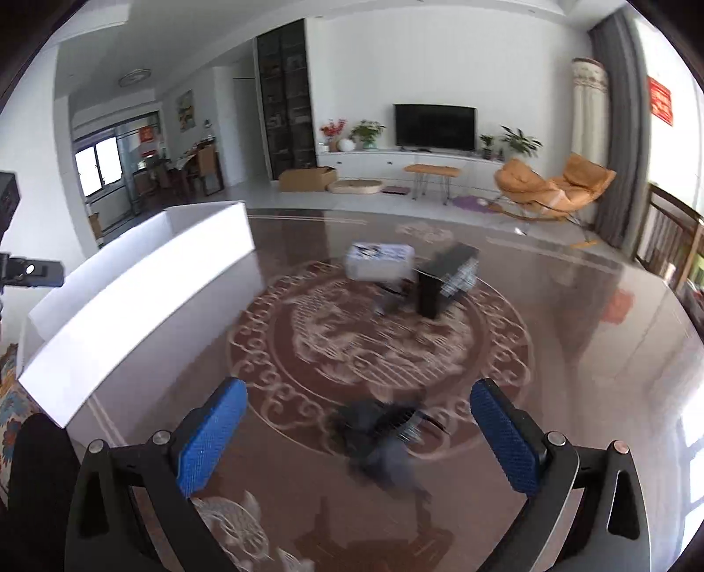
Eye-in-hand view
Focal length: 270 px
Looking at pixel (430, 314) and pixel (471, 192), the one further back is pixel (471, 192).
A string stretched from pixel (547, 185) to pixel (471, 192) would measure 1283mm.
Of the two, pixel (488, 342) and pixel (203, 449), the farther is pixel (488, 342).
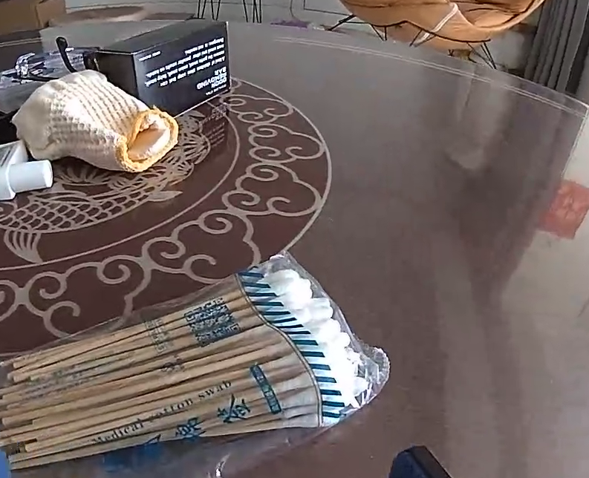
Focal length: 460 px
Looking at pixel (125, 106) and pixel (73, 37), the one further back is pixel (73, 37).
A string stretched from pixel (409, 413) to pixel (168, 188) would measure 164mm.
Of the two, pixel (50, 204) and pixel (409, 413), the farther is pixel (50, 204).
